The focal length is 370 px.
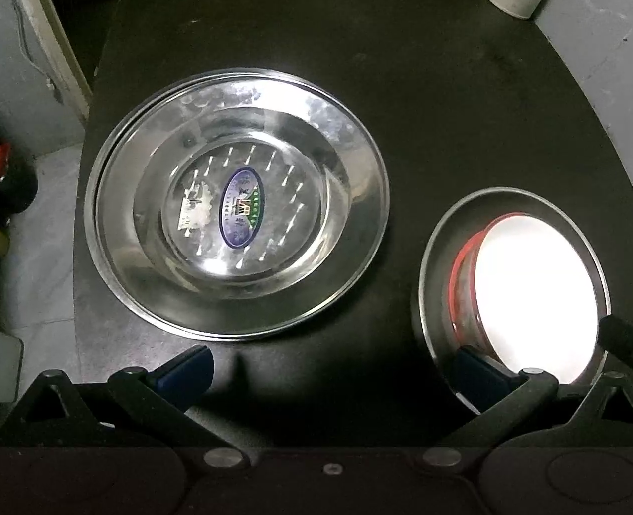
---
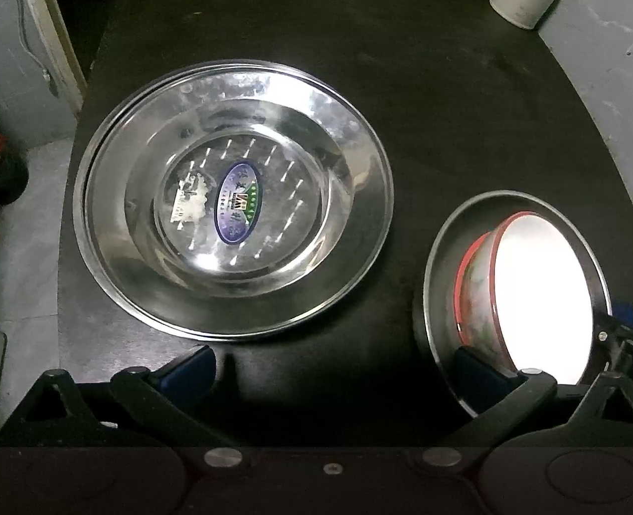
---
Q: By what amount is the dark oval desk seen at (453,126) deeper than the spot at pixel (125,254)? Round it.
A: 10 cm
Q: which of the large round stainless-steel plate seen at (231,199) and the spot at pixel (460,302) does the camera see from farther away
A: The large round stainless-steel plate seen at (231,199)
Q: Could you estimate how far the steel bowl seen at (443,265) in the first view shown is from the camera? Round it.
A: 16 cm
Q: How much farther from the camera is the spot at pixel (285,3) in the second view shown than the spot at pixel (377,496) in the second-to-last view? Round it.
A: 24 cm
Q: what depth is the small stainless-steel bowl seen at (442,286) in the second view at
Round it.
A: 16 cm
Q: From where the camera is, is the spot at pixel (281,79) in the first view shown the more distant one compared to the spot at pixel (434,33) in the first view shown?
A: No
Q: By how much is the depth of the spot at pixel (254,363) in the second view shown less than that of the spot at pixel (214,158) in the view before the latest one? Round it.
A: 3 cm
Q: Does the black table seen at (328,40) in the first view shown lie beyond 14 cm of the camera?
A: Yes
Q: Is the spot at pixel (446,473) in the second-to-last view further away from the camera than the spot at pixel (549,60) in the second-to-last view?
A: No
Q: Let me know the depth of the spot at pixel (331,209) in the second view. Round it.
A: 20 cm
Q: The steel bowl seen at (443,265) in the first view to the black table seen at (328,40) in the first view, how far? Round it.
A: 23 cm
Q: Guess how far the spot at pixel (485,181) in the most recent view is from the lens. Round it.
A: 25 cm
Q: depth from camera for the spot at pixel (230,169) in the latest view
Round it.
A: 21 cm
